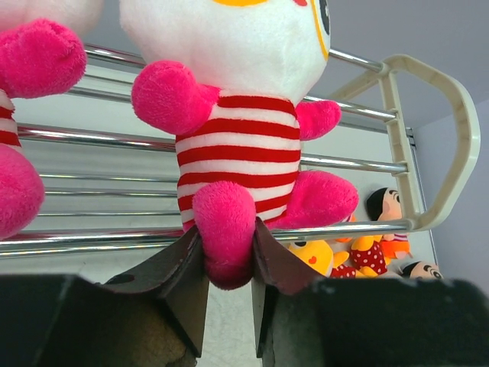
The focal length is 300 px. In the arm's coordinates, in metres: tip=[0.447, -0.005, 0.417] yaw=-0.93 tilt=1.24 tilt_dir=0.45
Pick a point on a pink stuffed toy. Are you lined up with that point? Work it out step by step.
Pink stuffed toy: pixel (233, 68)
Going straight down, the gripper lands at: (232, 221)
Gap right in the image ≈ -0.019 m
Gap up in the image ≈ 0.057 m
Image right, in the arm's axes = (cos(yaw), sin(yaw)) = (cos(-0.93), sin(-0.93)) = (0.598, -0.802)
Image up, in the arm's axes = (-sin(yaw), cos(yaw)) = (0.802, 0.598)
Move = gap right × image right + gap up × image up = -0.019 × (0.598, -0.802) + 0.057 × (0.802, 0.598) = (0.034, 0.049) m
Goal = tip + move = (0.447, -0.005) + (0.034, 0.049) = (0.481, 0.044) m
Length of the move = √(0.034² + 0.049²) = 0.060 m
Lined up (within 0.02 m)? 0.060 ≥ 0.02, so no
